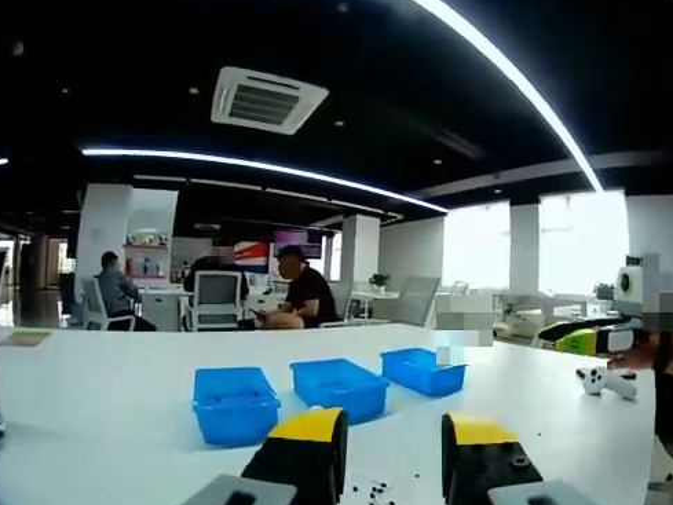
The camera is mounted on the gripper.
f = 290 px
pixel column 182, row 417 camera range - 0.35m.
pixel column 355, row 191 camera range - 5.17m.
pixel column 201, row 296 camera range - 2.38m.
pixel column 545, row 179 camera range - 3.66m.
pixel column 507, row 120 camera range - 2.54m.
